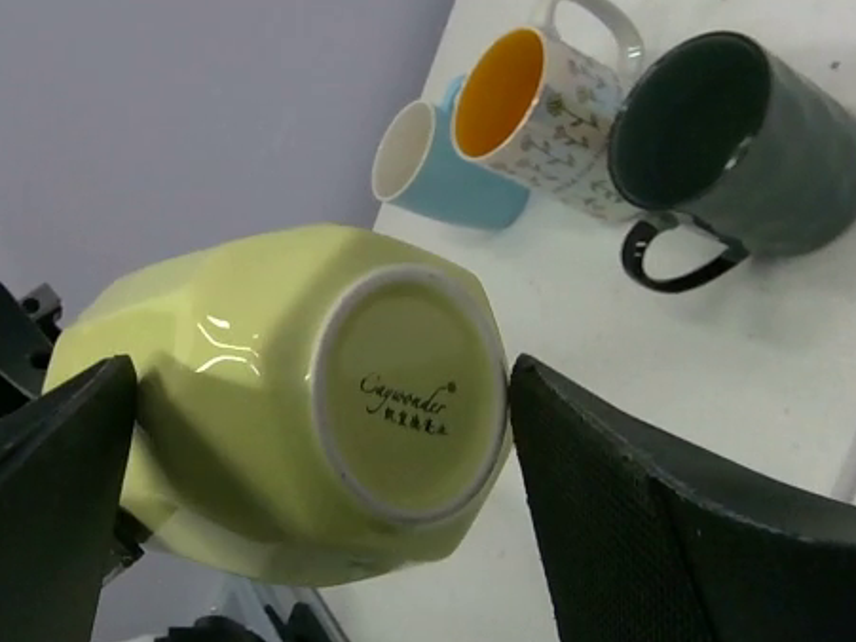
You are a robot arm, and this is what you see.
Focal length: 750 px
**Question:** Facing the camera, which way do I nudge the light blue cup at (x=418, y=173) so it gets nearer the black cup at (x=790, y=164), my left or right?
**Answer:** Left

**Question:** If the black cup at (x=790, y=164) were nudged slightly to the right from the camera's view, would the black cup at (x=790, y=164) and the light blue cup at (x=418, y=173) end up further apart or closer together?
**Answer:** Further apart

